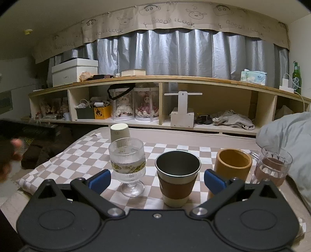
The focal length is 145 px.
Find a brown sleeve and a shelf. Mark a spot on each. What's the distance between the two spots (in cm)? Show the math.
Brown sleeve: pixel (177, 190), depth: about 24.9 cm
Shelf: pixel (161, 120), depth: about 84.7 cm
Offset in the image plane: about 18.5 cm
Depth offset = 84.7 - 24.9 = 59.8 cm
Total distance = sqrt(offset in the image plane^2 + depth offset^2) = sqrt(18.5^2 + 59.8^2) = 62.6 cm
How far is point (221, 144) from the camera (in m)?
0.661
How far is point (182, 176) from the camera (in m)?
0.229
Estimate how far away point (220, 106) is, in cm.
96.5
